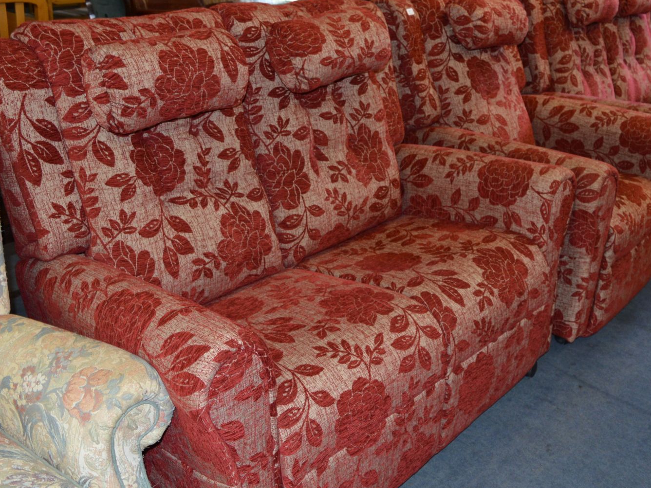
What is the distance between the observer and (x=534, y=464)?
173cm

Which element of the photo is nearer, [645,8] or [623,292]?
[623,292]

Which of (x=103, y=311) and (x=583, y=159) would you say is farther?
(x=583, y=159)

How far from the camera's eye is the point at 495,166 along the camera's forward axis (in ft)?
6.44

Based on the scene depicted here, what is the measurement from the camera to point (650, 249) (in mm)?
2353

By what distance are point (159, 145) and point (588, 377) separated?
4.53ft

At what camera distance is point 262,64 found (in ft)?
5.85

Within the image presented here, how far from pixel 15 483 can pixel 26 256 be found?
582 millimetres

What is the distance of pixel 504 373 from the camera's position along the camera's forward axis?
5.95ft

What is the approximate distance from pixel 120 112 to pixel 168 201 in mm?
234

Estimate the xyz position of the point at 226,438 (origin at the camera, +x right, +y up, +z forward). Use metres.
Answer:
(-0.16, -0.31, 1.17)

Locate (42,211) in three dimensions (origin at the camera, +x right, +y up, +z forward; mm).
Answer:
(-556, 64, 1438)

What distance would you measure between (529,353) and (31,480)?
1.30m

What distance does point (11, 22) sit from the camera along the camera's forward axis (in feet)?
10.6

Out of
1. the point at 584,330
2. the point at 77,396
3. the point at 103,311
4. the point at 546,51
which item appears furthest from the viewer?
the point at 546,51

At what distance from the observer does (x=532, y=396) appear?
6.49 feet

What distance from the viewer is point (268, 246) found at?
5.66 feet

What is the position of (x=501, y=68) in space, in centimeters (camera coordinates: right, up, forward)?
(63, 62, 247)

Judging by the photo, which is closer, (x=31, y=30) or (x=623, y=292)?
(x=31, y=30)

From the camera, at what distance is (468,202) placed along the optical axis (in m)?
2.00

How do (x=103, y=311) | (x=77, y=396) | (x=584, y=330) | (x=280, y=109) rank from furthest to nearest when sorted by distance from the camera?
(x=584, y=330), (x=280, y=109), (x=103, y=311), (x=77, y=396)

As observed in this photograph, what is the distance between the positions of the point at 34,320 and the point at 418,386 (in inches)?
29.7

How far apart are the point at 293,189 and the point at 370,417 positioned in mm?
660
